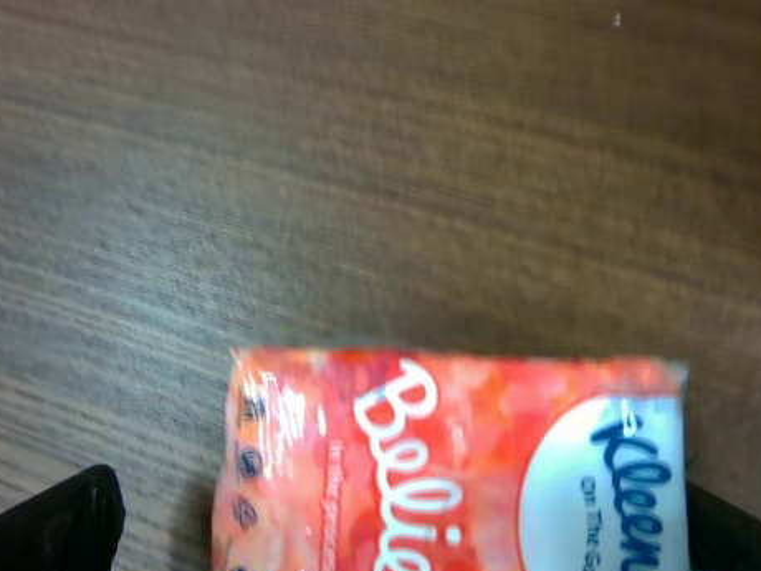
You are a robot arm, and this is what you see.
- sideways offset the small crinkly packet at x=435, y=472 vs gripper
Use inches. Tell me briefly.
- From here, 0.3in to the right.
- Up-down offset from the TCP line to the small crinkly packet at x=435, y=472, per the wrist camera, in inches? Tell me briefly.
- Approximately 0.6in up.
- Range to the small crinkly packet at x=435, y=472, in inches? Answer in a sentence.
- It's 3.1in away.
